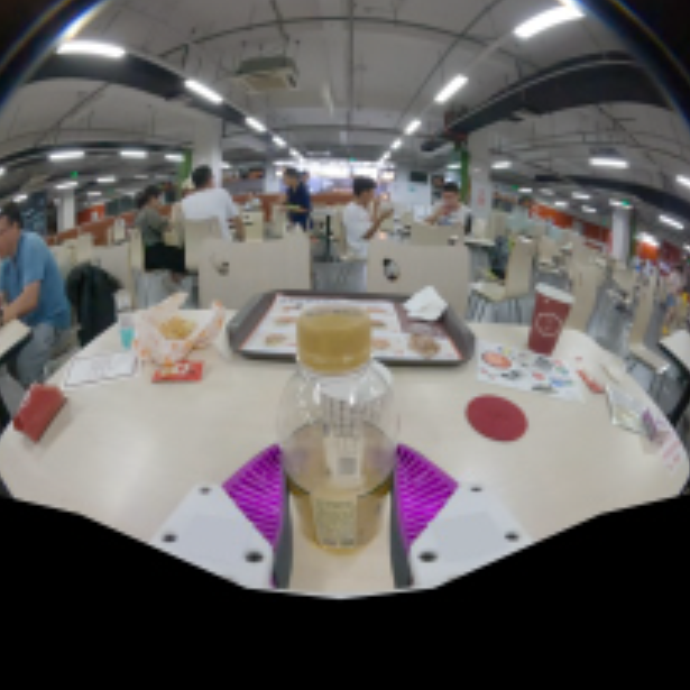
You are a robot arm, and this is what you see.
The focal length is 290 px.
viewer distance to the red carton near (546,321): 46.1 centimetres
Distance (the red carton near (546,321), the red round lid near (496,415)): 25.8 centimetres
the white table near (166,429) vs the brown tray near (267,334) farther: the brown tray
